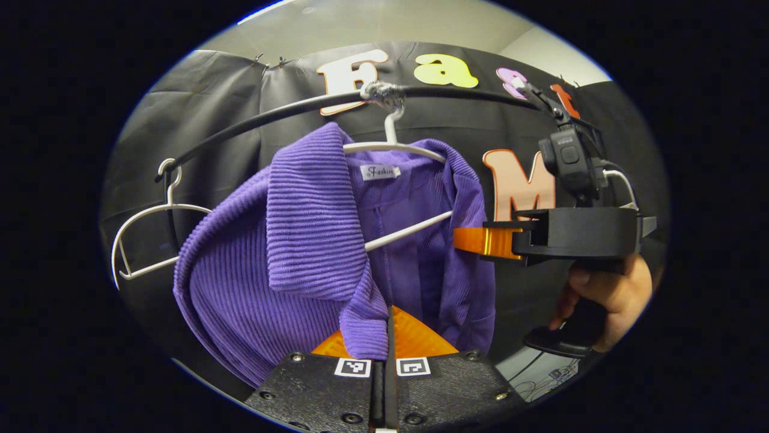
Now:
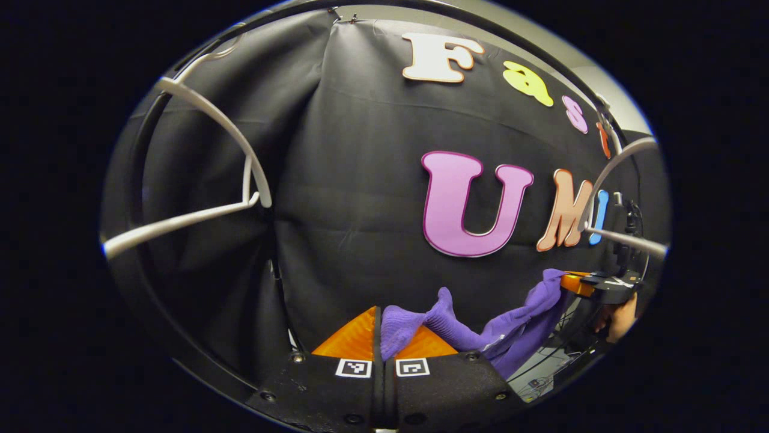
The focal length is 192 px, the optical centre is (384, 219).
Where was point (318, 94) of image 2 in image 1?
[263, 153]
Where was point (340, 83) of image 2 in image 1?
[277, 138]
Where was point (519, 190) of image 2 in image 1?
hidden
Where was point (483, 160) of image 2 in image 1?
hidden
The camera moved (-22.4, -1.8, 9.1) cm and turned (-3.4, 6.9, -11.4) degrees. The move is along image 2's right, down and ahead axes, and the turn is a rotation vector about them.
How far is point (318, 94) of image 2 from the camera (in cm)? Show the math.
In image 1: (263, 153)
Lens distortion: too large to triangulate
Depth by eye ≈ 33.6 cm
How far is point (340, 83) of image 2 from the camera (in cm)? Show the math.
In image 1: (277, 138)
Lens distortion: too large to triangulate
Depth by eye ≈ 34.8 cm
